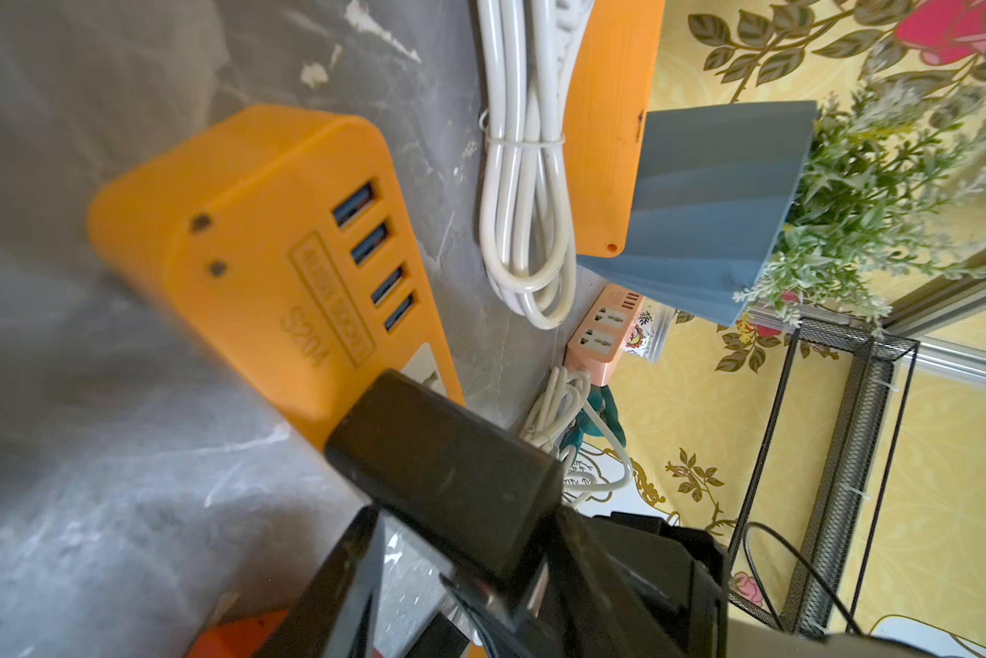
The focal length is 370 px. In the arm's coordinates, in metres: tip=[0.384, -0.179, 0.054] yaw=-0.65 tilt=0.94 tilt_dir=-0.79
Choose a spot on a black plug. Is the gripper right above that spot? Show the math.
Black plug: pixel (442, 471)
Where the gripper would land: (459, 525)
Gap right in the image ≈ -0.003 m
Gap up in the image ≈ 0.023 m
Image right, in the arm's axes = (cos(yaw), sin(yaw)) = (cos(-0.65), sin(-0.65)) = (0.796, -0.605)
Image up, in the arm's axes = (-sin(yaw), cos(yaw)) = (0.605, 0.796)
Move = gap right · image right + gap up · image up = -0.003 · (0.796, -0.605) + 0.023 · (0.605, 0.796) = (0.012, 0.020) m
Target = tip + move = (0.384, -0.179) + (0.012, 0.020) = (0.396, -0.159) m
Length of the move = √(0.012² + 0.020²) = 0.023 m
Lined up (within 0.02 m)? 0.023 ≥ 0.02, so no
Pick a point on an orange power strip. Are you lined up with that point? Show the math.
Orange power strip: pixel (246, 253)
Where the gripper would land: (459, 525)
Gap right in the image ≈ -0.017 m
Gap up in the image ≈ 0.069 m
Image right, in the arm's axes = (cos(yaw), sin(yaw)) = (cos(-0.65), sin(-0.65)) = (0.796, -0.605)
Image up, in the arm's axes = (-sin(yaw), cos(yaw)) = (0.605, 0.796)
Move = gap right · image right + gap up · image up = -0.017 · (0.796, -0.605) + 0.069 · (0.605, 0.796) = (0.028, 0.065) m
Target = tip + move = (0.384, -0.179) + (0.028, 0.065) = (0.412, -0.114) m
Length of the move = √(0.028² + 0.065²) = 0.071 m
Lined up (within 0.02 m)? 0.071 ≥ 0.02, so no
